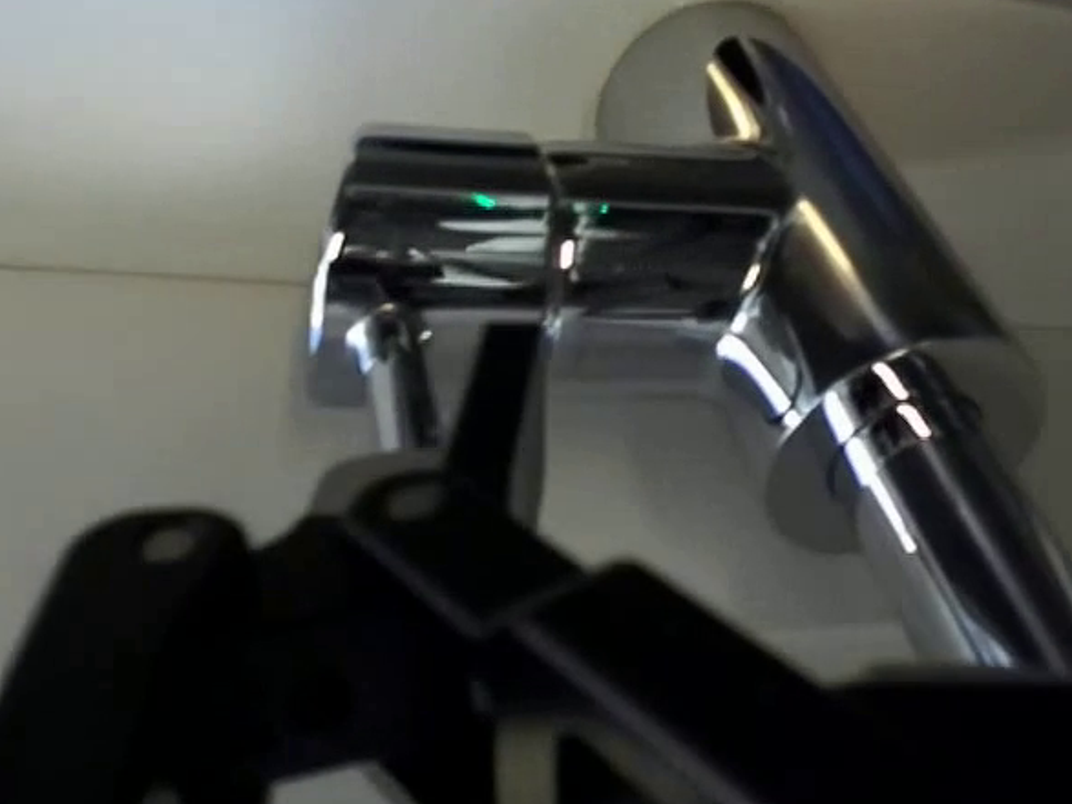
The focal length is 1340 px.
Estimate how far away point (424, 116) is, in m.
0.278
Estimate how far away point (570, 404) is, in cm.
29.2
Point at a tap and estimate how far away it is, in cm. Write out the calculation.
Pixel: (716, 234)
Opposite edges: (357, 145), (1041, 407)
Size in the image = √((1041 − 357)² + (407 − 145)²) = 732 px
Physical size ≈ 12.2 cm
Distance = focal length × physical size ÷ size in the image = 1340 × 12.2 ÷ 732 = 22.3 cm
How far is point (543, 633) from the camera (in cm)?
9.1
